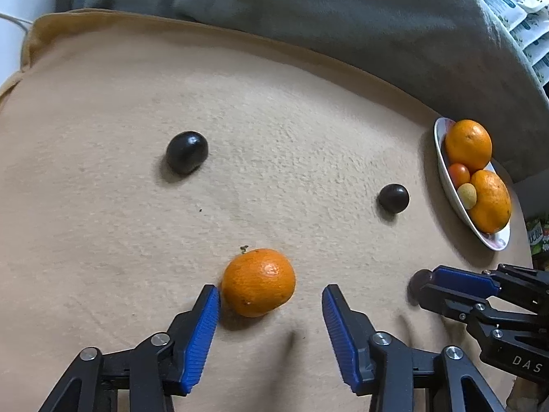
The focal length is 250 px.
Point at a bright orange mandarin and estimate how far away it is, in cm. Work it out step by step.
Pixel: (258, 282)
Edges: (221, 280), (295, 286)
Apparent size = √((295 - 221)² + (286 - 280)²) = 74 px
Actual size ≈ 3.6 cm
Distance from the camera = focal length × actual size / apparent size = 250 × 3.6 / 74 = 12.2 cm
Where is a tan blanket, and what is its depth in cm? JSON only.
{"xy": [111, 239], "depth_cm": 12.1}
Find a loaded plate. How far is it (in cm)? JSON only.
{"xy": [447, 176], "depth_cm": 19.7}
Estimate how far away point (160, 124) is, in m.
0.154
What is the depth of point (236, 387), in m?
0.114
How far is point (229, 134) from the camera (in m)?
0.168
